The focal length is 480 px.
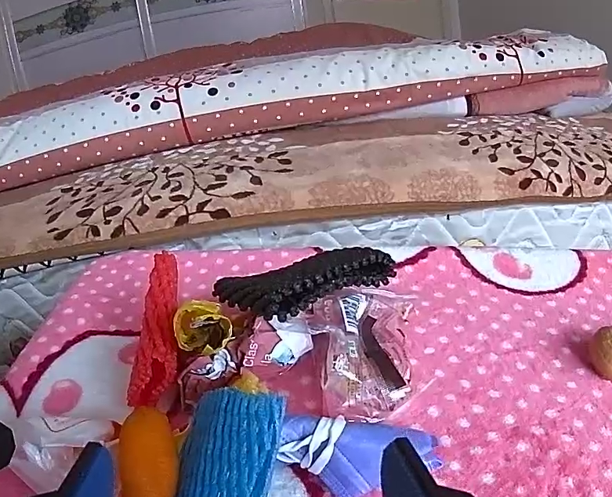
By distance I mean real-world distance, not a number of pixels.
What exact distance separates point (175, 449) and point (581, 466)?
0.681ft

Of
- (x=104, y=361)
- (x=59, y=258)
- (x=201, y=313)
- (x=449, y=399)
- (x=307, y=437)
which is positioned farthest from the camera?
(x=59, y=258)

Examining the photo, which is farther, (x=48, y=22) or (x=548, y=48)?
(x=48, y=22)

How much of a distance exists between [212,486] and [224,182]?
19.23 inches

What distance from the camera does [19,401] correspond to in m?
0.268

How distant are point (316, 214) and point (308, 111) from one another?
27.2 cm

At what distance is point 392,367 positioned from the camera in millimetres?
253

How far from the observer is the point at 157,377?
25.1 centimetres

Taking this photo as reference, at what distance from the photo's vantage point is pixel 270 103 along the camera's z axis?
0.775 metres

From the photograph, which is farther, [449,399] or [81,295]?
[81,295]

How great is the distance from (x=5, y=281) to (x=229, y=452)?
0.558 meters

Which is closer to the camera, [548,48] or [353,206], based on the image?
[353,206]

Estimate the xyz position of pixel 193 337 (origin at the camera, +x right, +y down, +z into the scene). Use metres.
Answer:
(-0.059, 0.046, 0.247)

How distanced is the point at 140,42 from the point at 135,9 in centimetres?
21.1

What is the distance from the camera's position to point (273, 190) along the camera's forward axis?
0.600 m

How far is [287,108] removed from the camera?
0.781 m

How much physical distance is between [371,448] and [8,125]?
87.2cm

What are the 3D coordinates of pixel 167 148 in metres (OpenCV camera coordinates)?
(-0.228, -0.173, 0.781)

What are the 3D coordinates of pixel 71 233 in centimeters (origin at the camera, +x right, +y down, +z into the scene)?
(-29.8, -2.7, 57.0)

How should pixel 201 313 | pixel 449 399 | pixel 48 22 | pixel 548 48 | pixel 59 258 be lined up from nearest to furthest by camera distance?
pixel 201 313, pixel 449 399, pixel 59 258, pixel 548 48, pixel 48 22

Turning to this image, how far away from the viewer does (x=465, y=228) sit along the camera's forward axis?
2.094 feet

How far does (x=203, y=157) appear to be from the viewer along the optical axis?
71.6 centimetres

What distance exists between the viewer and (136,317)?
14.15 inches
